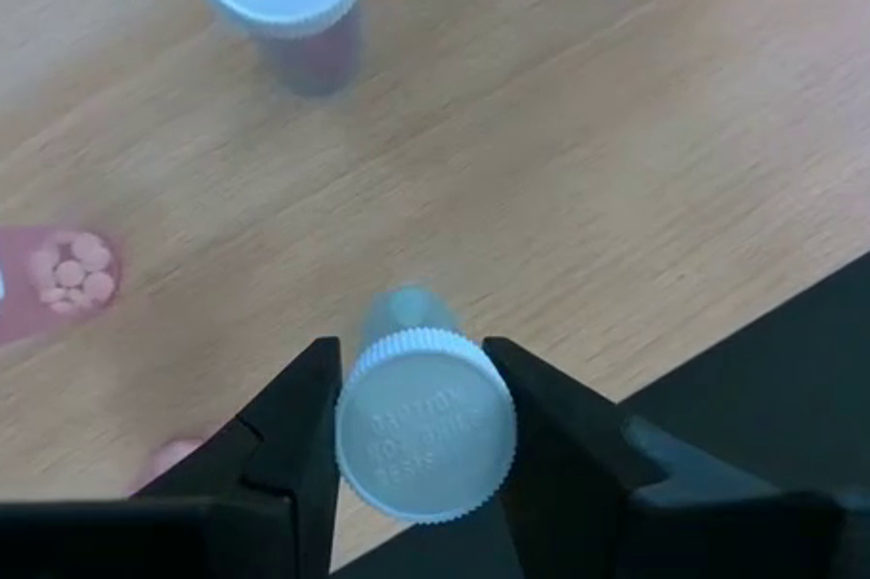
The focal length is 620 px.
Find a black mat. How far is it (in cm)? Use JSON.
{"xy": [849, 406], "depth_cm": 16.6}
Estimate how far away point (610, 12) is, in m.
0.149
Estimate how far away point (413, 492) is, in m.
0.085
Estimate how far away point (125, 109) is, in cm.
15.2
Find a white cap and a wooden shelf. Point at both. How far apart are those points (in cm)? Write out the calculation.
White cap: pixel (427, 427), depth ≈ 8.4 cm
Wooden shelf: pixel (677, 138), depth ≈ 15.1 cm
Difference in the image plane ≈ 8.6 cm
Depth difference = 15.1 - 8.4 = 6.7 cm
Total distance = √(difference in the image plane² + depth difference²) = √(8.6² + 6.7²) = 10.9 cm
